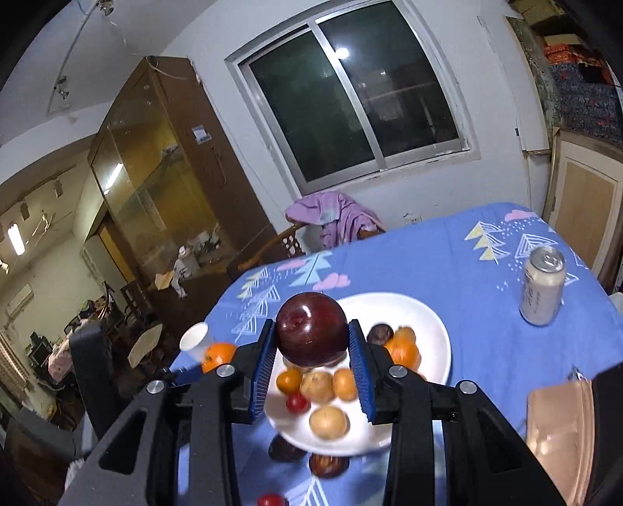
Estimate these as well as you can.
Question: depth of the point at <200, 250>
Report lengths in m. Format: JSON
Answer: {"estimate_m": 1.686}

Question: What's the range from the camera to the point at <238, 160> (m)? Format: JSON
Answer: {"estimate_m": 1.399}

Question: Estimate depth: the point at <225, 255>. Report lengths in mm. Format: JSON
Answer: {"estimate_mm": 1333}

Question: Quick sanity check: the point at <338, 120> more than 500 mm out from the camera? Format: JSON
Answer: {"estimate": true}

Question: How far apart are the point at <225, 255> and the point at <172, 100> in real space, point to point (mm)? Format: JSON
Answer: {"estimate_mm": 990}

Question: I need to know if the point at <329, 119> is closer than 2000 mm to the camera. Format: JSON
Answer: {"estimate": true}

